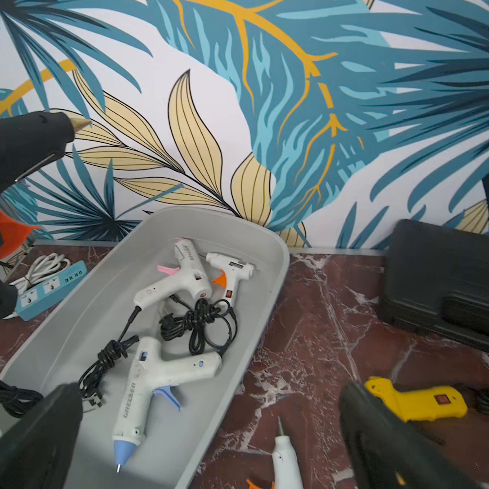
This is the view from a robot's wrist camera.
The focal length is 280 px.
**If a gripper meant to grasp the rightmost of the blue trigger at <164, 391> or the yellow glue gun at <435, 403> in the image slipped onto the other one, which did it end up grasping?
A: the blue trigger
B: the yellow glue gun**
A

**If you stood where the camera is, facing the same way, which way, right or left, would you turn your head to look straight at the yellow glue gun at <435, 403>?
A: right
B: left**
A

